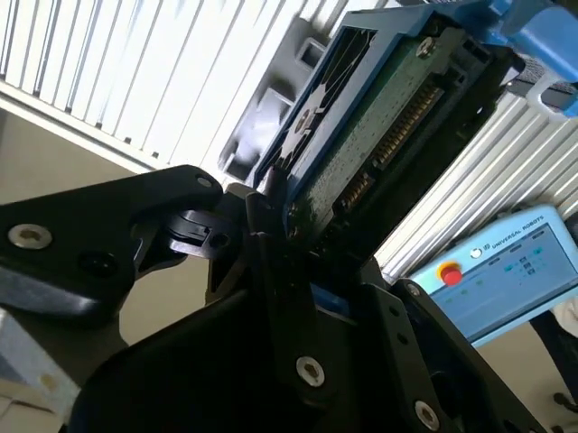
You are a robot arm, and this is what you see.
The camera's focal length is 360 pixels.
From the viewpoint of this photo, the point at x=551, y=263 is 55.0 cm away.
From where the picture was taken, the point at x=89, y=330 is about 6.6 cm away.
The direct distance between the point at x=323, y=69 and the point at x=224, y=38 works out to 29.6 cm.
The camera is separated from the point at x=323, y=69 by 17.7 cm.
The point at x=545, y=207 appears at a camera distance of 50.1 cm.
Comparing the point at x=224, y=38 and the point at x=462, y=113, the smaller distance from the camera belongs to the point at x=462, y=113.
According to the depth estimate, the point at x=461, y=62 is 8.8 cm from the camera.
